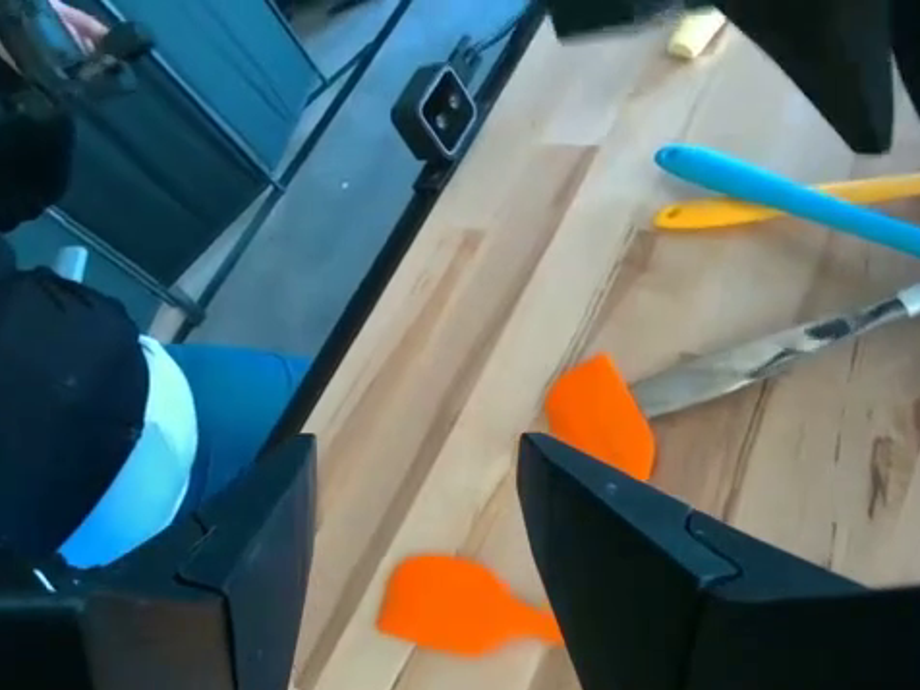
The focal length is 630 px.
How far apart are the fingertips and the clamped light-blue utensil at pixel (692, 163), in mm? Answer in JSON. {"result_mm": 275}
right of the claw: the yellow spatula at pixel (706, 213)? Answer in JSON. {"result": true}
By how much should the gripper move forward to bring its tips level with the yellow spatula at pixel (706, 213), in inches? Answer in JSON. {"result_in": 8}
